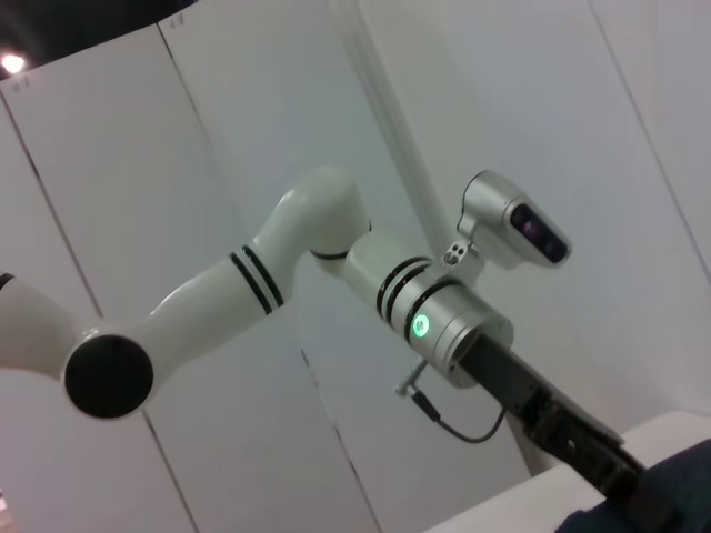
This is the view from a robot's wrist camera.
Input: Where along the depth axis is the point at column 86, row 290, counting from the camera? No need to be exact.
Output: Around 1.7 metres.
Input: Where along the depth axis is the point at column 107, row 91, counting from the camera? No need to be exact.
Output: Around 1.6 metres.
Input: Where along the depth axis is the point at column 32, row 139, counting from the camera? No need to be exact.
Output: Around 1.7 metres.
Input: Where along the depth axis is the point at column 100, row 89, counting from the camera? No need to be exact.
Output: Around 1.7 metres.
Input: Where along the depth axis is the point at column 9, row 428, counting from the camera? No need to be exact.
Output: Around 1.7 metres.
